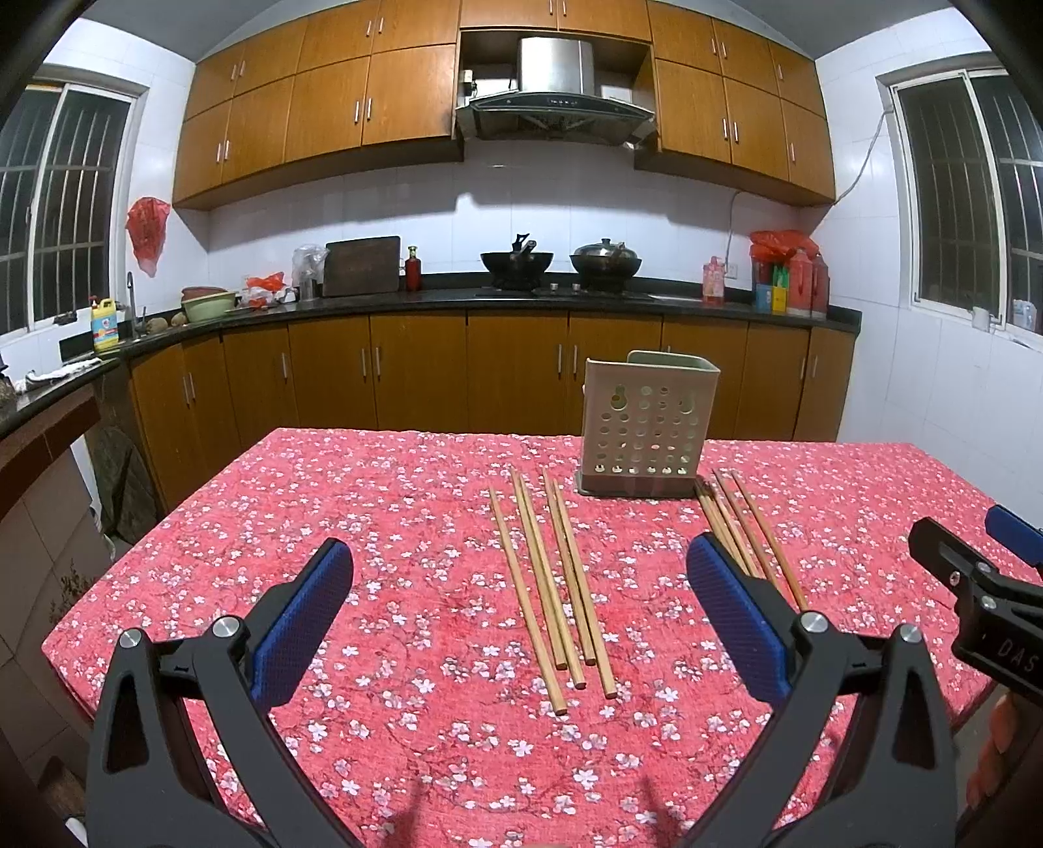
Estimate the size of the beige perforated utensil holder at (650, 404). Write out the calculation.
Real size ≈ 15.6 cm
Edges: (644, 497), (653, 351)
Apparent size = sqrt((653 - 644)^2 + (497 - 351)^2) = 146 px
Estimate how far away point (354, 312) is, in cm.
140.9
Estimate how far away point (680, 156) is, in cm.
145.5
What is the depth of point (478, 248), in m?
1.868
